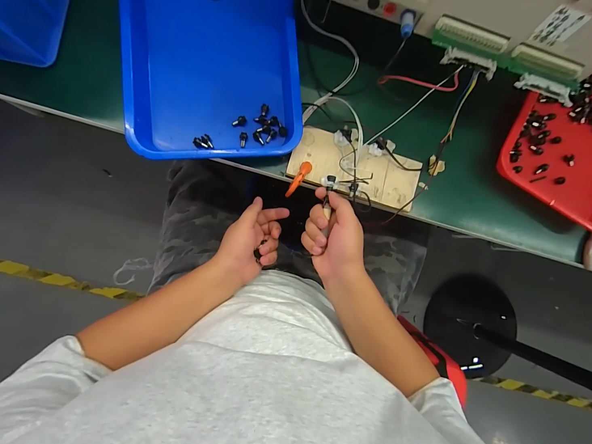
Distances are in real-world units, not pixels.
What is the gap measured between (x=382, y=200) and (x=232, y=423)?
333 mm

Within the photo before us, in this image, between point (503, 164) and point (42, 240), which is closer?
point (503, 164)

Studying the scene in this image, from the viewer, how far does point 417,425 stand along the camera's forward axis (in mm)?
253

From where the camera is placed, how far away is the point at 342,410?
0.841 feet

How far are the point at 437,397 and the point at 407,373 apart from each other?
43 millimetres

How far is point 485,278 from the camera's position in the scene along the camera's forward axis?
137.9 centimetres

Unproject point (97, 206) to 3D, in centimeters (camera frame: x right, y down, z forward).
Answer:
(-83.1, -6.5, 112.5)

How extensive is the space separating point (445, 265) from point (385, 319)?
3.025 feet

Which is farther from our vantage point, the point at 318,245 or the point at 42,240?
the point at 42,240

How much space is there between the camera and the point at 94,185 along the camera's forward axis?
109.5 cm

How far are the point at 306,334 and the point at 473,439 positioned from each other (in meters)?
0.198

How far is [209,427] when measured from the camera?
22.3 centimetres

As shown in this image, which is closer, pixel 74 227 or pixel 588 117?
pixel 588 117

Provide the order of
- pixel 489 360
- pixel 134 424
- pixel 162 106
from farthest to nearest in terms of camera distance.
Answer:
pixel 489 360, pixel 162 106, pixel 134 424

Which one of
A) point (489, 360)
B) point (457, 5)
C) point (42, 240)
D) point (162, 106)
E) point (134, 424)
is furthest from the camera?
point (489, 360)

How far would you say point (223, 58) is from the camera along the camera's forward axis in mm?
448

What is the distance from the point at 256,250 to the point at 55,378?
10.94 inches

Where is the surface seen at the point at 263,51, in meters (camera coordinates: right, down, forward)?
(-0.056, -0.290, 0.458)

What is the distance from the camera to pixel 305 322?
36.8 cm

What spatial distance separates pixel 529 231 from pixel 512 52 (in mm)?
292

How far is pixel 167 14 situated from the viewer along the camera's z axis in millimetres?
402

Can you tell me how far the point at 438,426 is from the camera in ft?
0.962

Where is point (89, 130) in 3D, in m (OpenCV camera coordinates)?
(-0.784, -0.345, 1.019)
